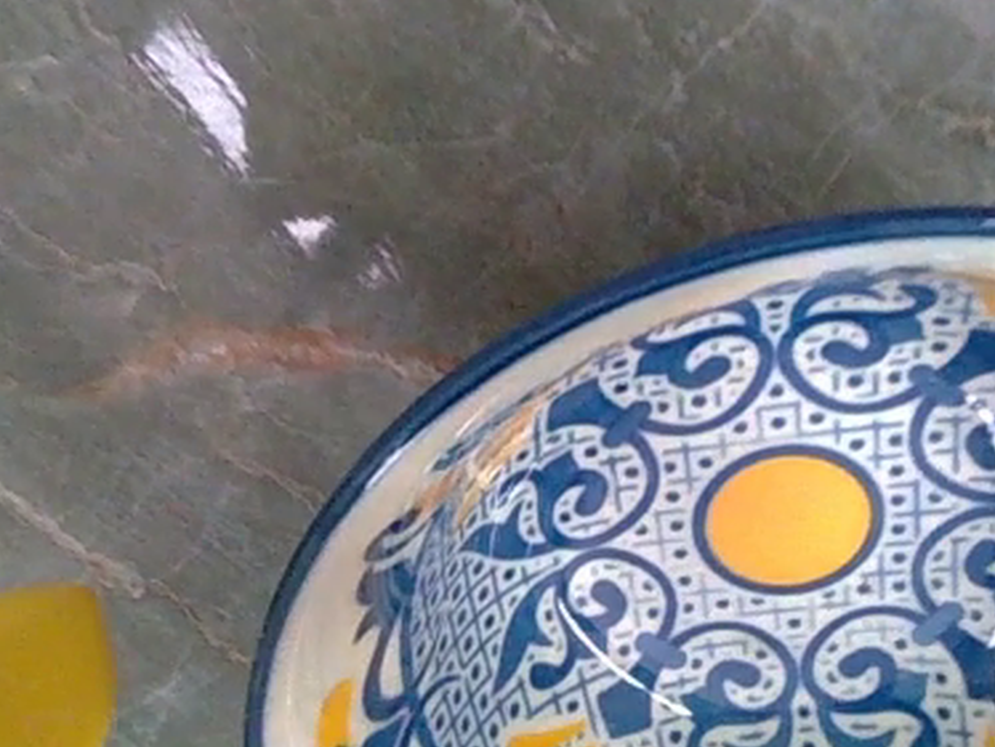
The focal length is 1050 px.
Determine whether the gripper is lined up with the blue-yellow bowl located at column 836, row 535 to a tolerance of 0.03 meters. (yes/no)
no
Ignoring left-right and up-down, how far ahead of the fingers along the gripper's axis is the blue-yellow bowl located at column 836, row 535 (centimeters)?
4.4
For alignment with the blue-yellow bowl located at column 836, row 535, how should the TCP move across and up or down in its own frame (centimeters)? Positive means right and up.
[4.0, -2.2]
